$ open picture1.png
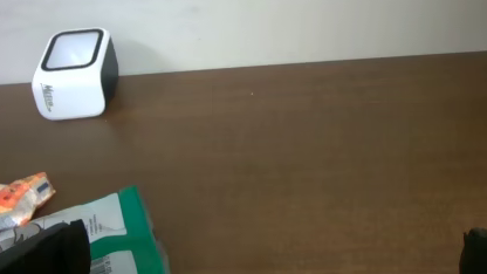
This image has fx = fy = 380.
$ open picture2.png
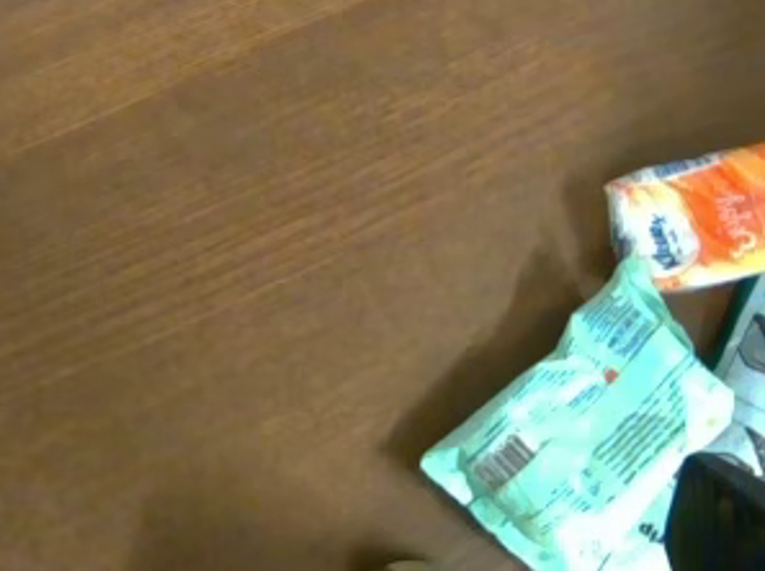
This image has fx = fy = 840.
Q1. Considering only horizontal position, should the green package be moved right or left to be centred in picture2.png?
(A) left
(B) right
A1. (A) left

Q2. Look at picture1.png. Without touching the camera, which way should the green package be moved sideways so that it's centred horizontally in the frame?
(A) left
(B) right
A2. (B) right

